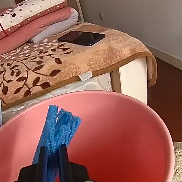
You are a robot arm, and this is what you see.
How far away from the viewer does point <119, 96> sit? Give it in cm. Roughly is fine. 25 cm
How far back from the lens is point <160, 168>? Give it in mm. 167 mm
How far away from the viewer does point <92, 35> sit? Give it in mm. 539 mm
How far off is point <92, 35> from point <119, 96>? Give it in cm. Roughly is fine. 34 cm
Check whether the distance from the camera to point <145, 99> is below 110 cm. Yes
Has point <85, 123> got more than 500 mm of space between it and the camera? No
